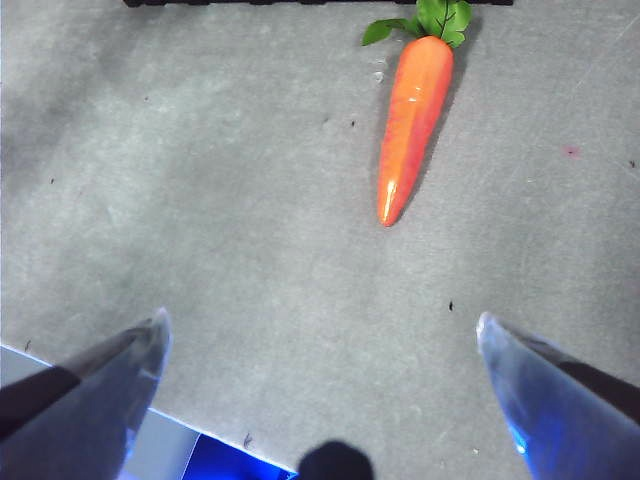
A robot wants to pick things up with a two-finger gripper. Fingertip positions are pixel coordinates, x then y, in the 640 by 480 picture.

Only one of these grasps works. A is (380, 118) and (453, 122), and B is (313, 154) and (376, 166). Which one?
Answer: A

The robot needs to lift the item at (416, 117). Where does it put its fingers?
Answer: [[374, 135], [444, 145]]

